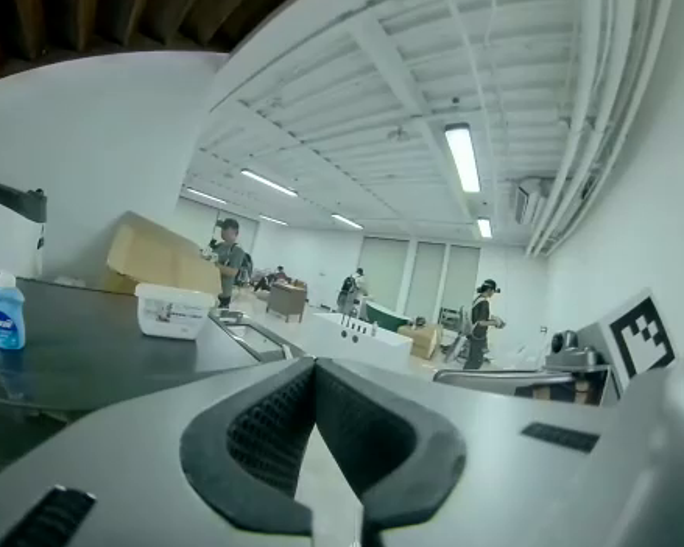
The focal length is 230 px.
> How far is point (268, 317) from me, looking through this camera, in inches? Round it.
I'd estimate 189 inches.
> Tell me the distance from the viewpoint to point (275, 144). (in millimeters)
2703 millimeters, roughly.
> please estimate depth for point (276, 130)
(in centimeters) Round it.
The camera is 248 centimeters from point (276, 130).
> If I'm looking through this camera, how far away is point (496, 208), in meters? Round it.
About 3.25 meters from the camera.
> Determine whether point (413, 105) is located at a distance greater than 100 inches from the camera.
no
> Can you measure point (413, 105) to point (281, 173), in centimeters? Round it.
~311 centimeters
